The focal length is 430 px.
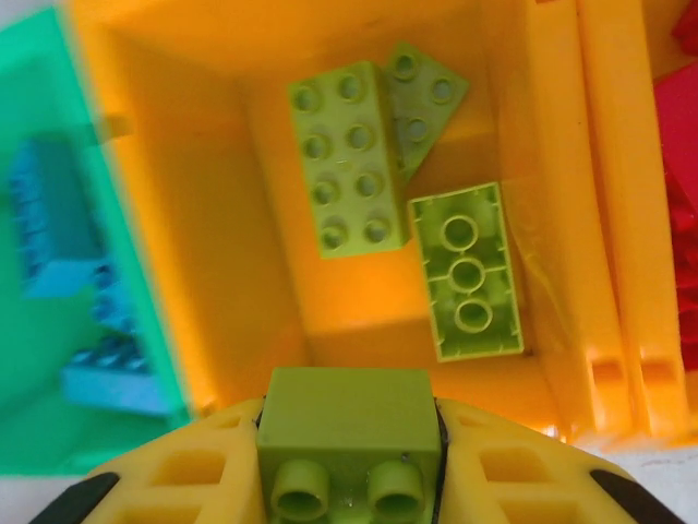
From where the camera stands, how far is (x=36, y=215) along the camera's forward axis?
18.3 centimetres

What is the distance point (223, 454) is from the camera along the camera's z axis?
0.226 feet

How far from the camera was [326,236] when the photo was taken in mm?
160

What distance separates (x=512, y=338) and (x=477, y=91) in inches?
3.76

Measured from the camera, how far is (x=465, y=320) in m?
0.17

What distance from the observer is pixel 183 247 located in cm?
13.1

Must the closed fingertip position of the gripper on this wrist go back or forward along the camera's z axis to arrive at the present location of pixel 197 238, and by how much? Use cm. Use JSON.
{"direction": "forward", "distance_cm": 4.6}

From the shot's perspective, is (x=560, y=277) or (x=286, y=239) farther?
(x=286, y=239)

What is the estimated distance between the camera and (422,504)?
6.7cm

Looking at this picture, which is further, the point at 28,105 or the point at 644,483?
the point at 644,483

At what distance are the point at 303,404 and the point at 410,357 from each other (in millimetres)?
128

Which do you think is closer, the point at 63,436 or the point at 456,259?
the point at 456,259

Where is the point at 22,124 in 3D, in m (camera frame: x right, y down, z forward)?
(-0.132, -0.057, 0.174)

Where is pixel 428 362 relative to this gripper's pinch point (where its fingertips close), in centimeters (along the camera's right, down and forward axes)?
(3.6, 0.9, 9.8)

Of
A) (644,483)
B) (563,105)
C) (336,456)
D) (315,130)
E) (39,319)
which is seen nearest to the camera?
(336,456)

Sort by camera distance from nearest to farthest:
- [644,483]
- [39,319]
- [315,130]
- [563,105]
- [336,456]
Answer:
[336,456] < [563,105] < [315,130] < [644,483] < [39,319]

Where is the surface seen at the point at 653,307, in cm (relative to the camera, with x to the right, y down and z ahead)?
(7.1, 1.0, 9.7)

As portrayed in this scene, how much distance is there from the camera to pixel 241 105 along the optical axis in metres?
0.18

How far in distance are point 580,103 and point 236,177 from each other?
12.2 cm

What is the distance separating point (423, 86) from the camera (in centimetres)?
16.3

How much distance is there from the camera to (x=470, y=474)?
0.06m

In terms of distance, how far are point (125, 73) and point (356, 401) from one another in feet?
0.36

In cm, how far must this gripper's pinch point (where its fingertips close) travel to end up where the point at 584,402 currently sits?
6.3

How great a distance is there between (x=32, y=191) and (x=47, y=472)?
13.1 cm

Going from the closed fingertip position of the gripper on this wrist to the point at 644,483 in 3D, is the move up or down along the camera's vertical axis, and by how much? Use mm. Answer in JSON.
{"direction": "down", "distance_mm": 62}

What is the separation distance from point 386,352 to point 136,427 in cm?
12.7

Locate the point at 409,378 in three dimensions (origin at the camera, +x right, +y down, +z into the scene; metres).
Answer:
(0.012, 0.021, 0.079)
